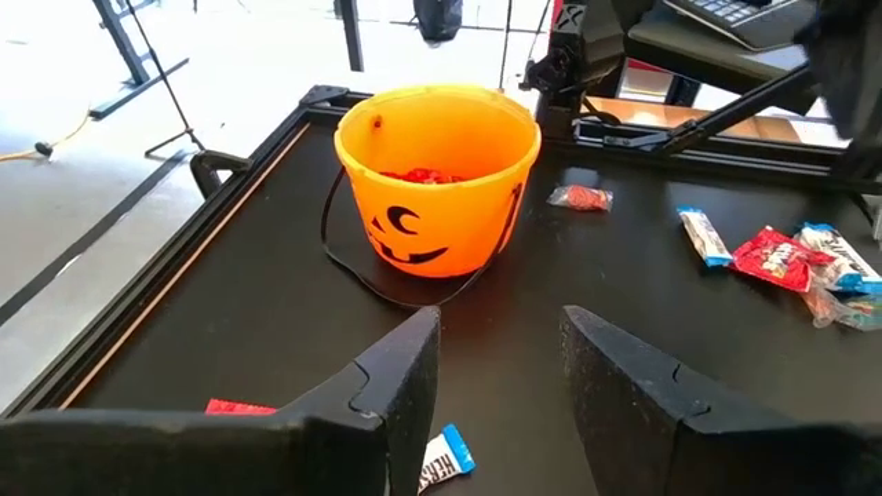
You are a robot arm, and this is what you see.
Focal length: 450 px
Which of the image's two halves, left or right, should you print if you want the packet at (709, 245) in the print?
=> Right.
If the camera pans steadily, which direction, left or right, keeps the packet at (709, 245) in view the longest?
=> Right.
